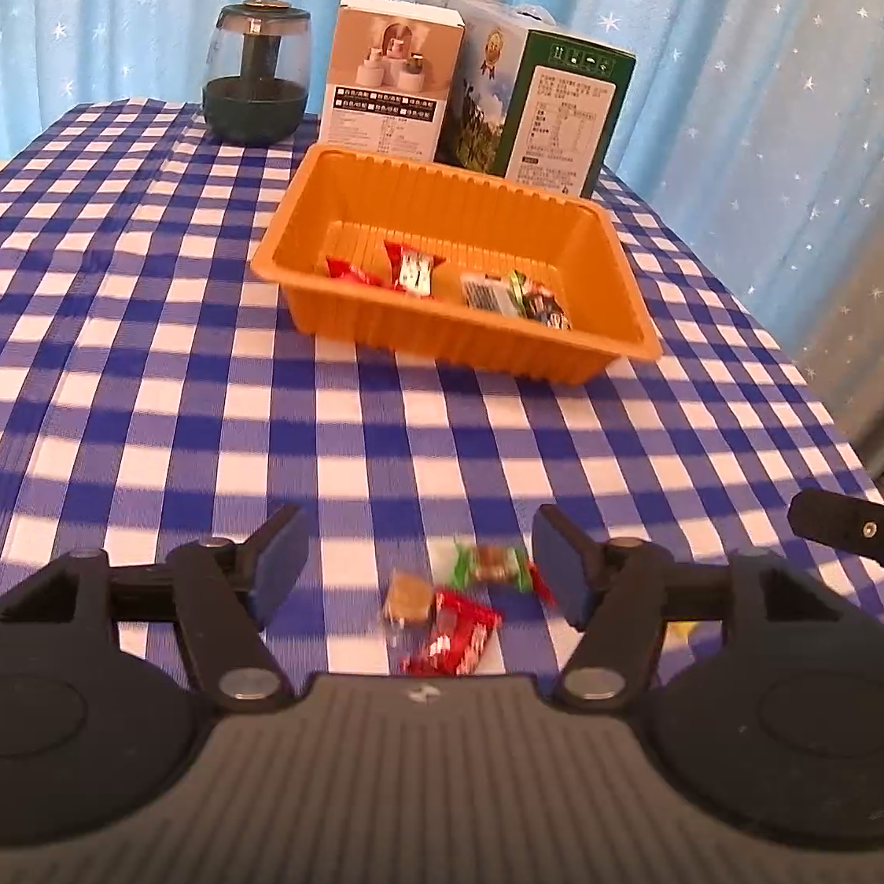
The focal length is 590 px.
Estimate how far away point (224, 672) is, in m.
0.061
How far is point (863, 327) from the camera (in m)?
1.024
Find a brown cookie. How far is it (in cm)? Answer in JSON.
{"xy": [407, 597], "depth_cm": 26.4}
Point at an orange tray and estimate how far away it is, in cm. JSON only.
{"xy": [462, 340], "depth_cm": 38.8}
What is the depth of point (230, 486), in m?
0.302
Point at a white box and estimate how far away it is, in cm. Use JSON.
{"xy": [395, 72], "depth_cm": 56.3}
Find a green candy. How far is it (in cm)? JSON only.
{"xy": [491, 564], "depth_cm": 28.4}
